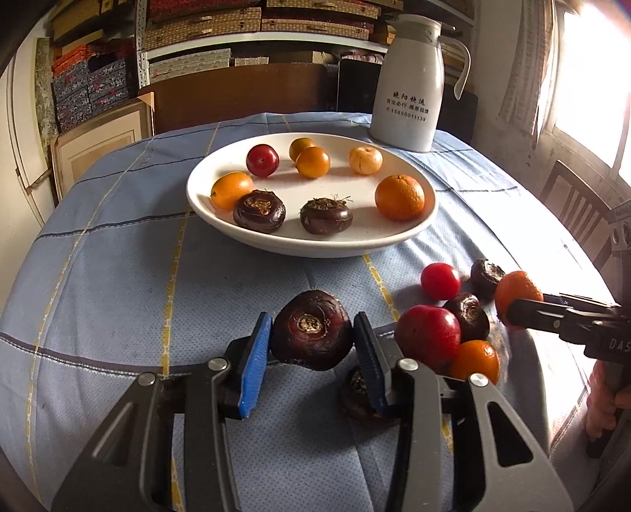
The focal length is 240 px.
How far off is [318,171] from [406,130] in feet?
0.871

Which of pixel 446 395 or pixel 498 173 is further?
pixel 498 173

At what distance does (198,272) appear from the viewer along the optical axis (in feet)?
0.577

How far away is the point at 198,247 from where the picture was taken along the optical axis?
0.638 ft

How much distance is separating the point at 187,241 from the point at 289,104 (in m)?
1.051

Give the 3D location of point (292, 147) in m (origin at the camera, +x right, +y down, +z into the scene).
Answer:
(-0.024, -0.141, 0.282)

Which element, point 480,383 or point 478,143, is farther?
point 478,143

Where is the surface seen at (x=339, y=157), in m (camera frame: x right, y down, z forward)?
(0.039, -0.143, 0.319)

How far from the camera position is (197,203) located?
17.7 cm

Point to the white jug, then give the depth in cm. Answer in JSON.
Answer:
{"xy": [414, 83], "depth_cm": 32.5}

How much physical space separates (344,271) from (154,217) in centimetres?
20.7

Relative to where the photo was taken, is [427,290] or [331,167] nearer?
[427,290]

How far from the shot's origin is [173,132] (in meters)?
0.451

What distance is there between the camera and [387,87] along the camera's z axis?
358 mm

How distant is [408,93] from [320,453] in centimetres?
50.3

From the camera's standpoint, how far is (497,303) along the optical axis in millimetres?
133

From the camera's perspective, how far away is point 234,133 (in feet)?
1.372

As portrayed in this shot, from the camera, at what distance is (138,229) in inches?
8.13
